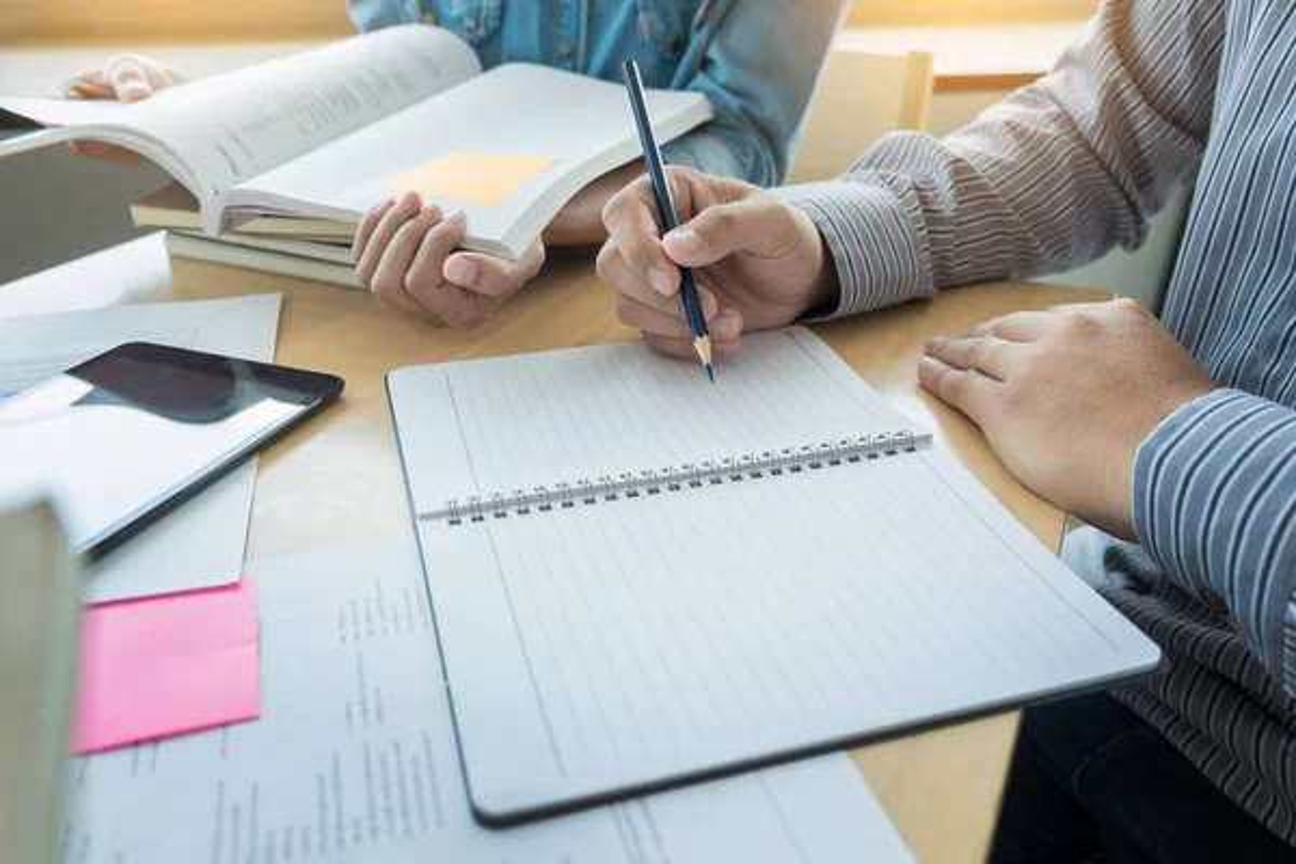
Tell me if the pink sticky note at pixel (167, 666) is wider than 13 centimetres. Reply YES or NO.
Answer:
NO
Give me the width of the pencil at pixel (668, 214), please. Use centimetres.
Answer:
0.7 centimetres
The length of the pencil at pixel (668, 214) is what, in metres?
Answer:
0.160 metres
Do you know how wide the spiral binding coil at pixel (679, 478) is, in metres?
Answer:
0.011 metres
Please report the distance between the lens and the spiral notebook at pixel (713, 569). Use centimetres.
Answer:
52.4 centimetres
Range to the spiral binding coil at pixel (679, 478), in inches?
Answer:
22.9 inches
